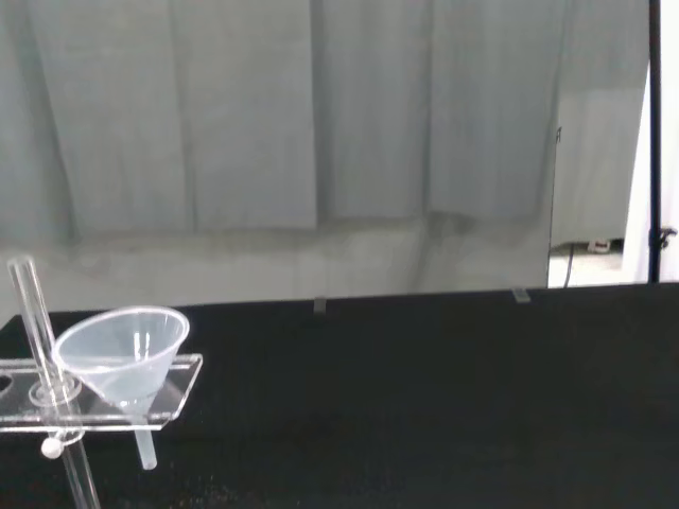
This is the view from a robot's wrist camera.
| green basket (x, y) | Not in this picture |
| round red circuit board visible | 0 |
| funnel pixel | (122,352) |
